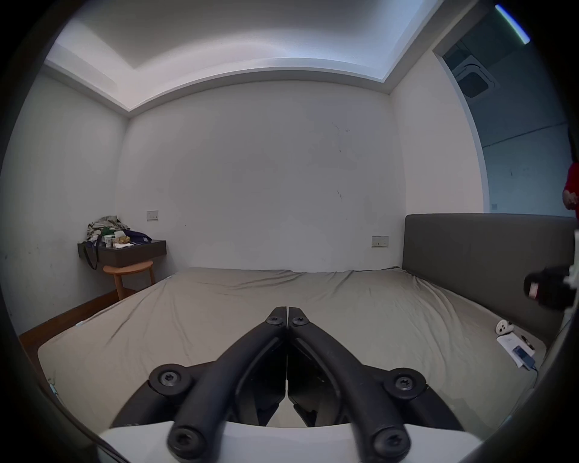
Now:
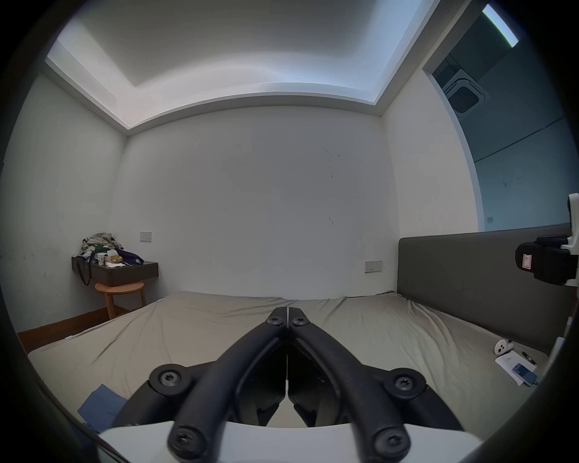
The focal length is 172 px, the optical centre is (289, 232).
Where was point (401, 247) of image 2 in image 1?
[408, 224]
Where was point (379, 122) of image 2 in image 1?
[388, 100]
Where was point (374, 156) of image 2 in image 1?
[382, 132]
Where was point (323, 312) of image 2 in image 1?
[331, 284]
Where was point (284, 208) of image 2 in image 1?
[293, 182]
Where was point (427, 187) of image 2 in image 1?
[435, 166]
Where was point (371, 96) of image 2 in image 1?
[380, 74]
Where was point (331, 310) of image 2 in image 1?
[339, 283]
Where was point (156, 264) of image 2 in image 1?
[163, 242]
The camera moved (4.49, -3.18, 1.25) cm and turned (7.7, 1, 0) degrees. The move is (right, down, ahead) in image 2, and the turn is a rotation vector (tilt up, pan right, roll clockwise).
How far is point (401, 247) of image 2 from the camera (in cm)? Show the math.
Same point in image 1: (408, 224)
Lens distortion: too large to triangulate
Depth ≈ 129.3 cm
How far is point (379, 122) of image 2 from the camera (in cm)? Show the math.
Same point in image 1: (388, 100)
Lens distortion: too large to triangulate
Depth ≈ 148.3 cm
